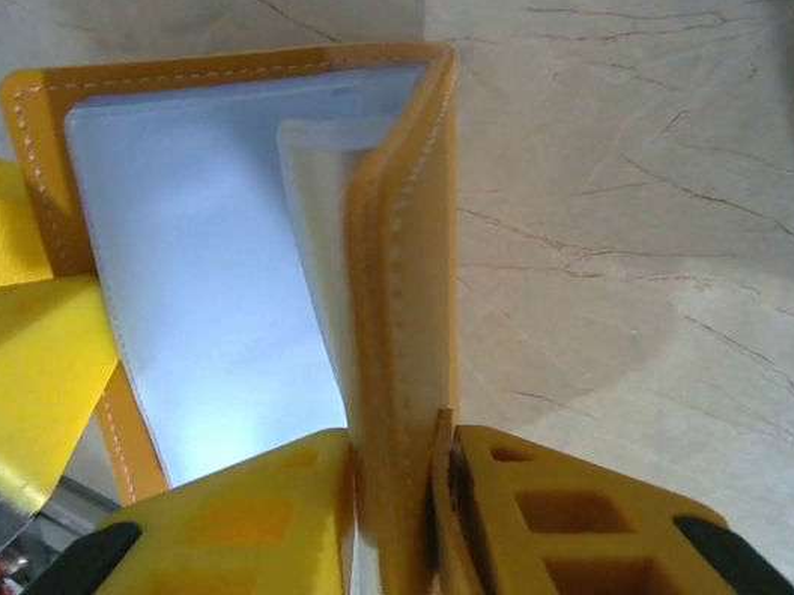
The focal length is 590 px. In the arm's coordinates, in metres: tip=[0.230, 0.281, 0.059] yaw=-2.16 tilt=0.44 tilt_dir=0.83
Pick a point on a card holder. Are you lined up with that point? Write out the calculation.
Card holder: at (396, 370)
Where the gripper would land: (493, 315)
Error right in the image ≈ 0.004 m
Error up in the image ≈ 0.026 m, after correcting for the viewing angle (in raw pixels, the point is below the landing spot)
Image right, in the arm's axes = (cos(yaw), sin(yaw)) = (cos(-2.16), sin(-2.16)) = (-0.556, -0.831)
Image up, in the arm's axes = (-sin(yaw), cos(yaw)) = (0.831, -0.556)
Move = error right · image right + error up · image up = 0.004 · (-0.556, -0.831) + 0.026 · (0.831, -0.556) = (0.019, -0.018) m
New position = tip + move = (0.230, 0.281) + (0.019, -0.018) = (0.249, 0.263) m
Distance to move = √(0.019² + (-0.018)²) = 0.026 m
Lined up (within 0.02 m)? 0.026 ≥ 0.02, so no
